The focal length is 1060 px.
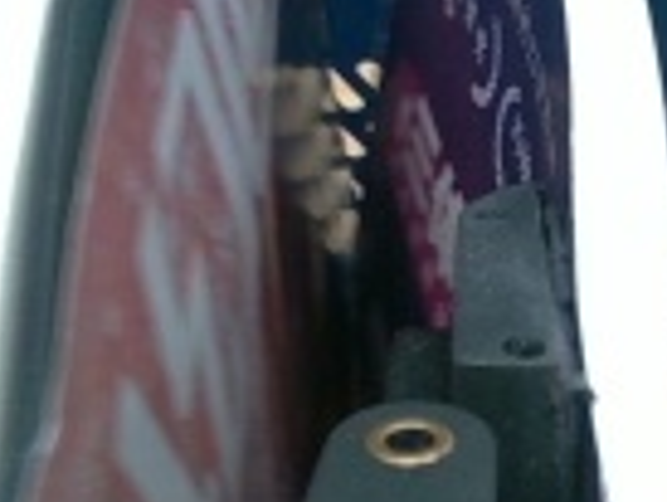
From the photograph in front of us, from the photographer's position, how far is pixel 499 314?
0.080 meters

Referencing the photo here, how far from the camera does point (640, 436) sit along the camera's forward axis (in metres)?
0.069

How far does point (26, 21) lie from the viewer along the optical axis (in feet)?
0.270

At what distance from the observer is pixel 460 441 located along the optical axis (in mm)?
69

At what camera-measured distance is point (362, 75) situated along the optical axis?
265 millimetres
